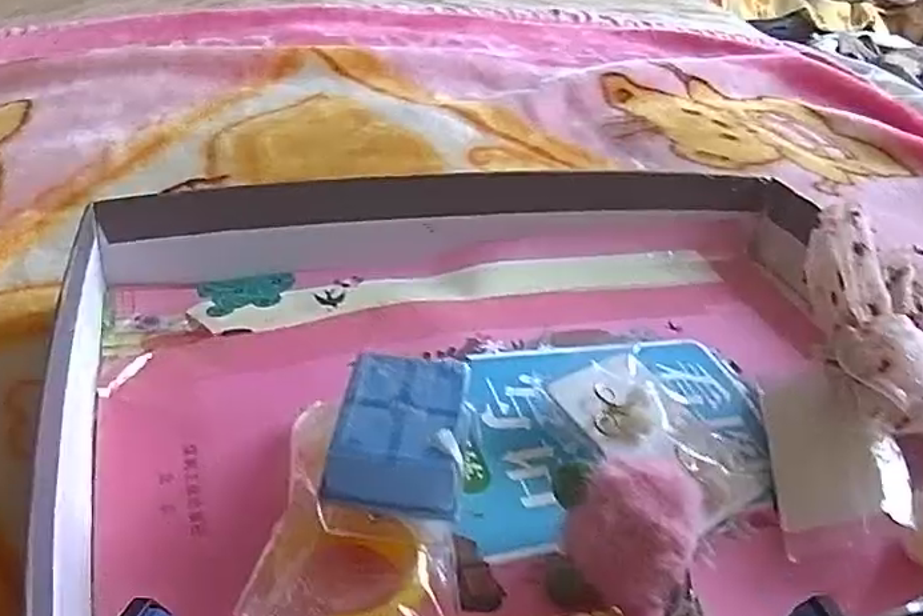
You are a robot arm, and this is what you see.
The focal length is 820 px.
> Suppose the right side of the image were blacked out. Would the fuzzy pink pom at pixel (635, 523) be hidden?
yes
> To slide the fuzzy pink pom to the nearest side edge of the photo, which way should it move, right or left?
right
